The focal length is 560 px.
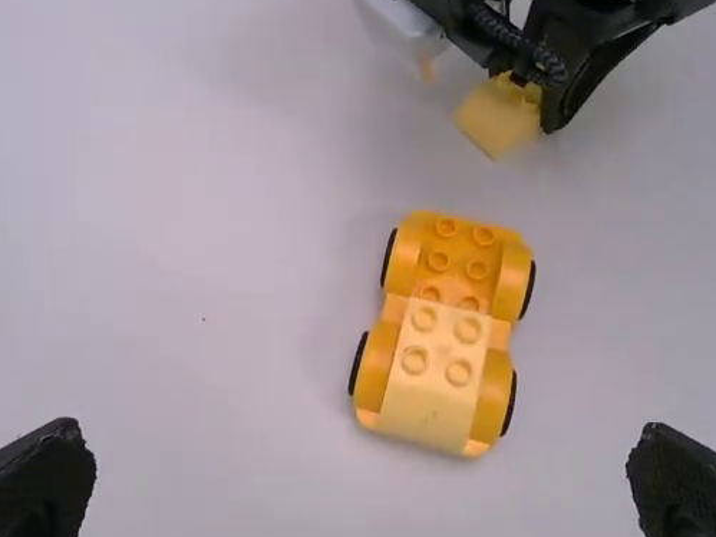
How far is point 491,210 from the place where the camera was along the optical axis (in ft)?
0.867

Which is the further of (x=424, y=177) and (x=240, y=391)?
(x=424, y=177)

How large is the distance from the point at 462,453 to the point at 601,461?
0.199ft

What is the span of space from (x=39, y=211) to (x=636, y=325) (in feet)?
0.927

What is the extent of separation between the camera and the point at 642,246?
25.5 cm

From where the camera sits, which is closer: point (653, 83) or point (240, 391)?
point (240, 391)

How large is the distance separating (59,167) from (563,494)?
0.907 feet

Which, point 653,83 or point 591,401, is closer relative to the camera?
point 591,401

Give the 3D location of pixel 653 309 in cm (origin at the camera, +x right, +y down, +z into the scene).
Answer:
(12.8, 1.8, 24.3)

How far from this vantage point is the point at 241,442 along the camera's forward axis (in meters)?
0.226

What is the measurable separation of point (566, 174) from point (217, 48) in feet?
0.660

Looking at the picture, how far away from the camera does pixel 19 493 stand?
0.252 feet

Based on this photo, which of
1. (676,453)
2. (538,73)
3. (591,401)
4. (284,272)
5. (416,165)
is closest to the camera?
(676,453)

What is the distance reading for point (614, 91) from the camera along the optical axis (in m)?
0.291

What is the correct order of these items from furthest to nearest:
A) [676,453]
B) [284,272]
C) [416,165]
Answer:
1. [416,165]
2. [284,272]
3. [676,453]

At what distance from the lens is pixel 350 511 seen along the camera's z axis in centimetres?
21.5

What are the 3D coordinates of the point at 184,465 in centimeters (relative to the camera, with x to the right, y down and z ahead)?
(-6.9, 7.8, 22.3)

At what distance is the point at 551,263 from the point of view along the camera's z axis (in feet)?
0.830

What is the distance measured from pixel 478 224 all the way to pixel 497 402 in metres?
0.077

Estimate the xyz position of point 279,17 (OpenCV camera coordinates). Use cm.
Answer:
(-4.6, -14.5, 31.9)

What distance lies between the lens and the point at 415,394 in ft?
0.637

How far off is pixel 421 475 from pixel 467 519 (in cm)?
2.2

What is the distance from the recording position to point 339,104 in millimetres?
292
